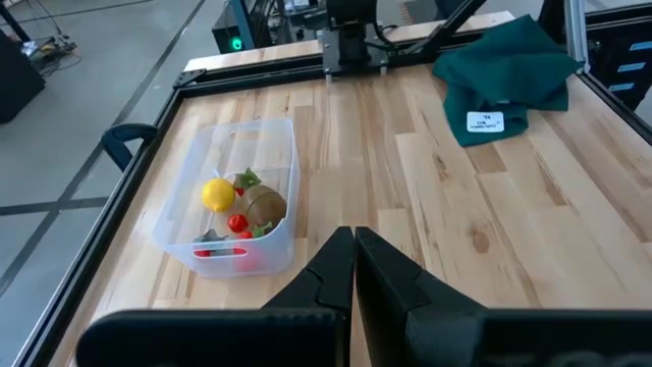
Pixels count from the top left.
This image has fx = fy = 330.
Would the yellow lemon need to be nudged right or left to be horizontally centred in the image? right
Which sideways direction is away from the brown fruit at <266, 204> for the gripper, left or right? right
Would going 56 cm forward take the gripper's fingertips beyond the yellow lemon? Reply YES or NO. YES
